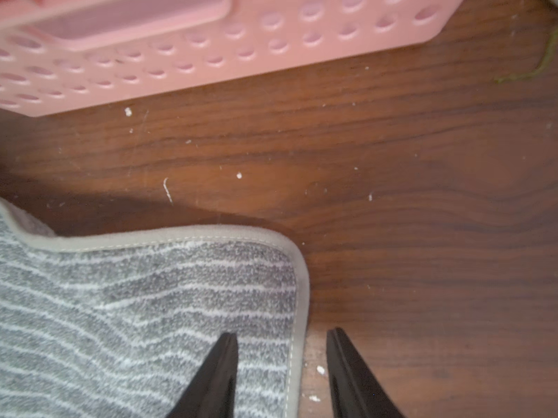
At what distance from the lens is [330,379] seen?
3.51 inches

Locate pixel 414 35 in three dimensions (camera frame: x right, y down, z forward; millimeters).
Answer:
(61, -73, 109)

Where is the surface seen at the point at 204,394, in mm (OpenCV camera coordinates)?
(-20, 46, 61)

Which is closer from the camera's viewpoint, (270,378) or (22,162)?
(270,378)

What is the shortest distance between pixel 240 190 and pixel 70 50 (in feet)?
0.295

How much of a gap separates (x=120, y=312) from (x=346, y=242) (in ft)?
0.433

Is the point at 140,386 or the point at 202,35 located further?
the point at 140,386

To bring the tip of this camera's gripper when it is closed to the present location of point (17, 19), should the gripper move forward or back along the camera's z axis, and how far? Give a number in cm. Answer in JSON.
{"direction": "back", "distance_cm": 2.4}

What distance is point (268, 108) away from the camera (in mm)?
130

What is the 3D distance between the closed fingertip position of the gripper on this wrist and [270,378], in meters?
0.043

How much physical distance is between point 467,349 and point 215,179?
15.2 centimetres

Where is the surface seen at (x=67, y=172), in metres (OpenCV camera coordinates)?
(-0.139, -0.023, 0.147)

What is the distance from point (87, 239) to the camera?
0.402ft

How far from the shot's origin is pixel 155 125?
0.139m

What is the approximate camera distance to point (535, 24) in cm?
11.3

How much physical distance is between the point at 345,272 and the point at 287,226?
3.8cm

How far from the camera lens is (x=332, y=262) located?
0.415 feet

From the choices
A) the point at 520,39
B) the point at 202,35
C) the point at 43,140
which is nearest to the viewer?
the point at 202,35

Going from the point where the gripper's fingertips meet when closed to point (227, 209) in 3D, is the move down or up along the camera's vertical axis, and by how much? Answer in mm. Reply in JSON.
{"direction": "up", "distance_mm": 51}

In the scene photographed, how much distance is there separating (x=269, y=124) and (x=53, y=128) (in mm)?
147

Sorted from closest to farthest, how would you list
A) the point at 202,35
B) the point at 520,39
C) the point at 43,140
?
the point at 202,35, the point at 520,39, the point at 43,140

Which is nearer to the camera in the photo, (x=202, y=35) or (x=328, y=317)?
(x=202, y=35)

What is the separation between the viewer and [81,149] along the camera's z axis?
14.6 centimetres

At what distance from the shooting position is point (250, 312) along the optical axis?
0.415ft

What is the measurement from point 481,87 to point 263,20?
10.7cm

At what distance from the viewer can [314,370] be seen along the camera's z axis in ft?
0.421

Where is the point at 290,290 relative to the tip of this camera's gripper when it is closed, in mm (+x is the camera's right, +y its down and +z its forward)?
(10, -11, 29)
